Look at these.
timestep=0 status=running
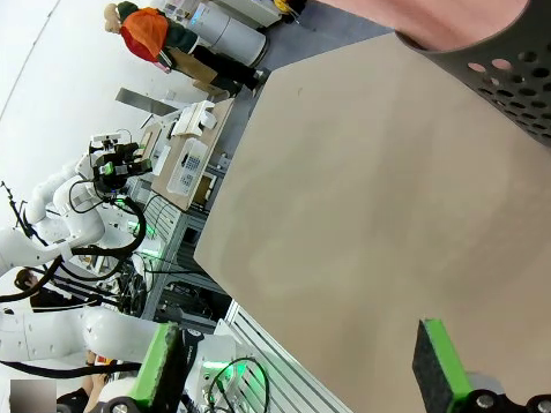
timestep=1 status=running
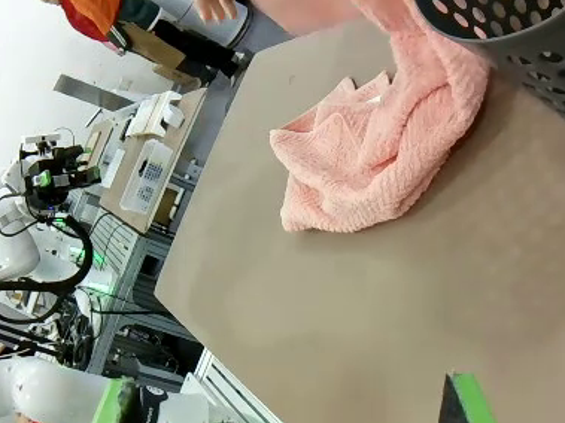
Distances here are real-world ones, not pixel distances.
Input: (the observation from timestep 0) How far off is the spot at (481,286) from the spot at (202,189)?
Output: roughly 1.886 m
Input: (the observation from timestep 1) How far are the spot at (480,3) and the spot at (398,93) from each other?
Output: 0.202 m or so.
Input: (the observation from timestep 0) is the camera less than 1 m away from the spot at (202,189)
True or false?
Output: false
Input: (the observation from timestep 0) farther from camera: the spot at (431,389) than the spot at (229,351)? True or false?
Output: false
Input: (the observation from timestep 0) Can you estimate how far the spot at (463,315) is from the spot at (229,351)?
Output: Around 0.742 m.
